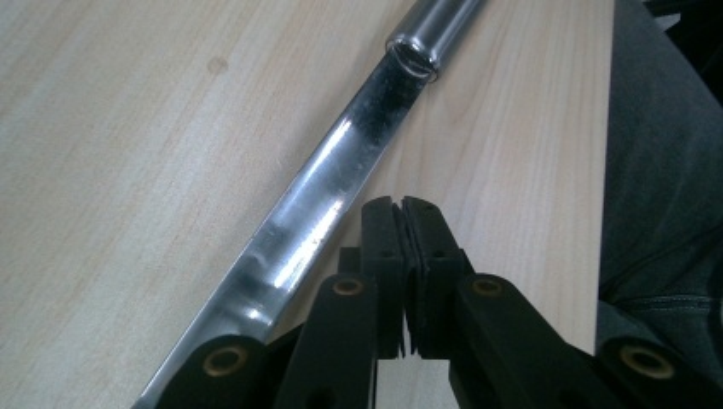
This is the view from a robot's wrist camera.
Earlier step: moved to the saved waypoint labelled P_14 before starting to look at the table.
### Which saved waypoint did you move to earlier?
P_14

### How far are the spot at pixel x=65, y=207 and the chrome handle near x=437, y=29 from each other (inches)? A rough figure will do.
5

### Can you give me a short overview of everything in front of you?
A long, shiny metal utensil with a flat blade and a rounded handle lies diagonally on a light wood-grain tabletop. My black gripper fingers are closed together at the bottom of the view. On the right, past the table's edge, there is dark denim-like clothing that looks like someone's leg.

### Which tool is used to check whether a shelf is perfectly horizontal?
A spirit level

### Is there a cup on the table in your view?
No, there isn't.

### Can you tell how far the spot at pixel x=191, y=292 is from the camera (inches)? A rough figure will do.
4

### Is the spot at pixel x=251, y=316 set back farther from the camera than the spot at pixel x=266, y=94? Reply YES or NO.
NO

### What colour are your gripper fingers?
Black

